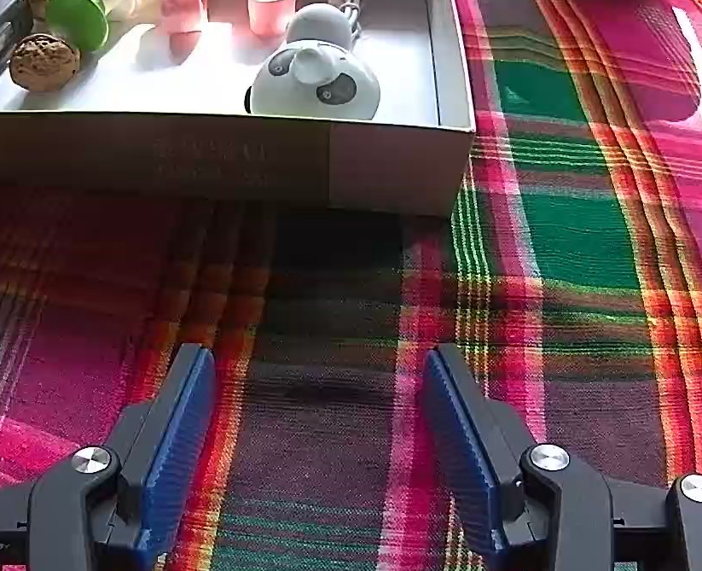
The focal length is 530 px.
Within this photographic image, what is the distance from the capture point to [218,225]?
5.97 inches

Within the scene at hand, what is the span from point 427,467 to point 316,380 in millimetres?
35

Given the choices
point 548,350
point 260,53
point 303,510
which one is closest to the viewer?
point 303,510

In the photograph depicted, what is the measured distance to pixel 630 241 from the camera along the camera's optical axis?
6.11 inches

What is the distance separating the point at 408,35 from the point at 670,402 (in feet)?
0.57

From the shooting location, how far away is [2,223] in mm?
148

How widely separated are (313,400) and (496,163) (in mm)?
101

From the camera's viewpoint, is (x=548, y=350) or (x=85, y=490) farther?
(x=548, y=350)

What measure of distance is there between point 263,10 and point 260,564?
197 mm

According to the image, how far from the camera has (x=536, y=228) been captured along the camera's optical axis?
156 mm

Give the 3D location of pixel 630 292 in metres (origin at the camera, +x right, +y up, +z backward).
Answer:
(0.086, -0.004, -0.145)

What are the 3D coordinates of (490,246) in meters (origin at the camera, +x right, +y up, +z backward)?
(0.042, 0.011, -0.152)

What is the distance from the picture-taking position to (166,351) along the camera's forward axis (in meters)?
0.13

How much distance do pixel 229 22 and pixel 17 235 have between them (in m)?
0.13

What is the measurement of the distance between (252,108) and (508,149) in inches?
3.55

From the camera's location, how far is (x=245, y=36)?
202mm

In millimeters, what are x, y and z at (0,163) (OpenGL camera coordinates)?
(-118, 38, -145)

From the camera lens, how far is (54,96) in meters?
0.18

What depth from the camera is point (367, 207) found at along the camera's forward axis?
154mm

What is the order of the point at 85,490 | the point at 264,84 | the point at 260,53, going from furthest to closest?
the point at 260,53 > the point at 264,84 > the point at 85,490

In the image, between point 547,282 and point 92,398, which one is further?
point 547,282

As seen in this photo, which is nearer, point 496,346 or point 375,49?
point 496,346

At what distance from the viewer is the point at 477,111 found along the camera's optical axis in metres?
0.18
